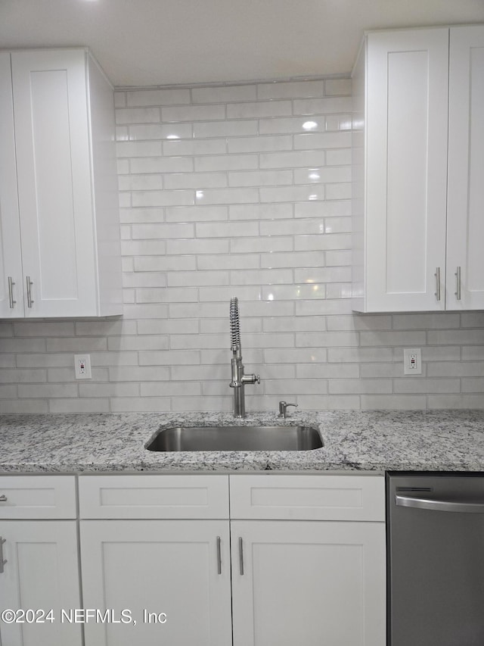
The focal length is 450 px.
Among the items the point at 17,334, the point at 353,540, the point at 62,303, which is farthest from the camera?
the point at 17,334

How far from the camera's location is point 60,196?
1932mm

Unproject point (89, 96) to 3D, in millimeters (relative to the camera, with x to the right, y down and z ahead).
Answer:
(-645, -957, 1908)

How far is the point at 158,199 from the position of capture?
2250 mm

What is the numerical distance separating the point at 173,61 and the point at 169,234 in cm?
76

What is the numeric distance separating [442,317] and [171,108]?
5.50 feet

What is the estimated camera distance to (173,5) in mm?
1615

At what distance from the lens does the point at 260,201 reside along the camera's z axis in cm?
222

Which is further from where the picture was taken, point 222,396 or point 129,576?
point 222,396

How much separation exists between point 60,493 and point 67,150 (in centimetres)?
139

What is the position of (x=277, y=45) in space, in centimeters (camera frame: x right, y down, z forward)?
(15, -116, 189)

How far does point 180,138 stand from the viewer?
2.23 meters

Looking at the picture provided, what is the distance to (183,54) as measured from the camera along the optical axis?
1950mm

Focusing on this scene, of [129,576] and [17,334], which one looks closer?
[129,576]

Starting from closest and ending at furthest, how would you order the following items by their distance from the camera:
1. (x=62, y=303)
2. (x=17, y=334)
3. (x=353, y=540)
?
(x=353, y=540) → (x=62, y=303) → (x=17, y=334)

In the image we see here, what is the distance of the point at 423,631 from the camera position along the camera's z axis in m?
1.58

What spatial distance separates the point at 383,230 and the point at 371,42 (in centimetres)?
76

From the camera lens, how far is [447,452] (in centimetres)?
163

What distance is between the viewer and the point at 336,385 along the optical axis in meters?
2.24

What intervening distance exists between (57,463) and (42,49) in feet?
5.54

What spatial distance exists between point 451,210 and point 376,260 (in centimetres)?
36

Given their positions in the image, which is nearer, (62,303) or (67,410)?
(62,303)

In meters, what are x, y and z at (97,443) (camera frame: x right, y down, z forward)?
(-0.59, 0.49, 1.85)
